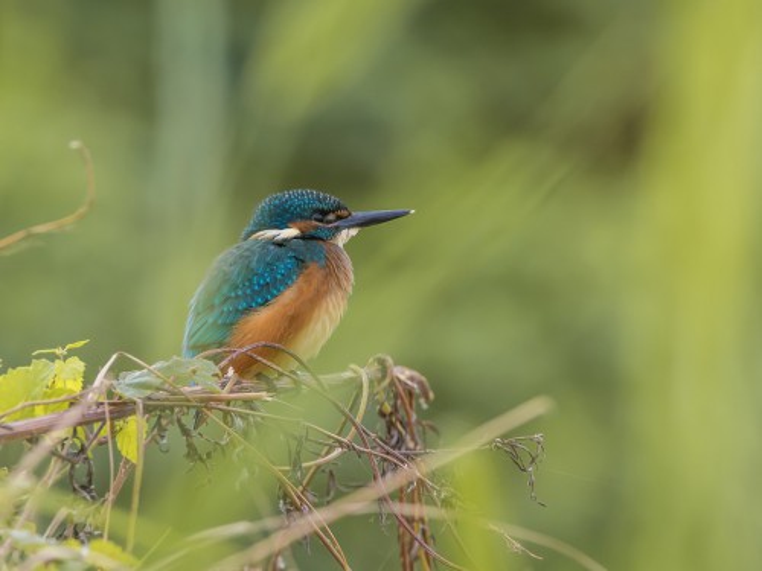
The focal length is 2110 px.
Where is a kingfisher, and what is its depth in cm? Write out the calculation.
Pixel: (281, 280)
Endpoints: (195, 354), (345, 207)
Apparent size = √((345 - 195)² + (354 - 207)²) = 210 px
Real size ≈ 8.8 cm
Depth = focal length · real size / apparent size = 2110 · 8.8 / 210 = 88.4 cm
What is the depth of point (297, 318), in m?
0.881
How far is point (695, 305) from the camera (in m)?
0.449
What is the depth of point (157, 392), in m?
0.529
